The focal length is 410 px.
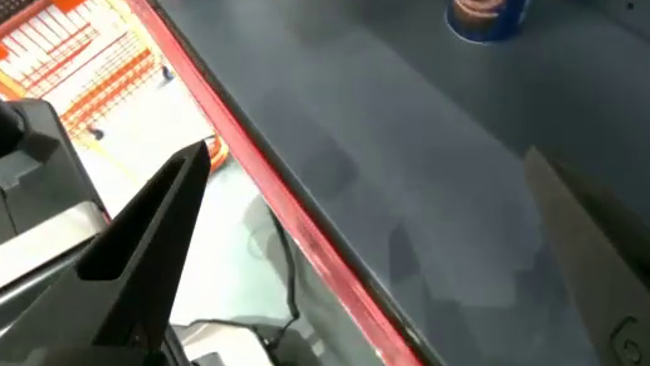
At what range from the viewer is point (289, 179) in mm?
333

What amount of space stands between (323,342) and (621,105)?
994 mm

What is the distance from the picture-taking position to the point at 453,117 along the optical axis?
0.332 meters

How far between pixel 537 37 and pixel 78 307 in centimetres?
39.3

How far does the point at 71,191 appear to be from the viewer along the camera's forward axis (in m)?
0.492

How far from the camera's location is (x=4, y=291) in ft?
1.404

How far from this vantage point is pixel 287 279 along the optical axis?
126.7 cm

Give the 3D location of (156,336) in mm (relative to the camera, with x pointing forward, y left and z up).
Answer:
(88, 35, -32)

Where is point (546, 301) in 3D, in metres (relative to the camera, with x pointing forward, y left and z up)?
(0.262, -0.143, -0.077)

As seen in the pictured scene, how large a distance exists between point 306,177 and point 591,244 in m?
0.253

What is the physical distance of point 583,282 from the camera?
0.092 metres

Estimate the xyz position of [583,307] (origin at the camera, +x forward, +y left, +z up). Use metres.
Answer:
(0.093, -0.060, -0.029)

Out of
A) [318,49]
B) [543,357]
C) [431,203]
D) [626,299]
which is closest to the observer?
[626,299]

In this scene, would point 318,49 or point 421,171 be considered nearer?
point 421,171

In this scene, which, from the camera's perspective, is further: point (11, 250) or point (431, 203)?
point (11, 250)

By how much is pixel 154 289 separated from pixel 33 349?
2.3 centimetres

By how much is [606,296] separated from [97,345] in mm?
96

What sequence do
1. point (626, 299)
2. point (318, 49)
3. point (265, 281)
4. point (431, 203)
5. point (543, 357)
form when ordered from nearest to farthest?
point (626, 299) → point (543, 357) → point (431, 203) → point (318, 49) → point (265, 281)

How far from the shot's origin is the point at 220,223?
1369 mm

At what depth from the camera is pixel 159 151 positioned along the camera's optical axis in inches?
62.74

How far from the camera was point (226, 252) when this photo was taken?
1.339m

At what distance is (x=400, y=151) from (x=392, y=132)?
0.74 inches
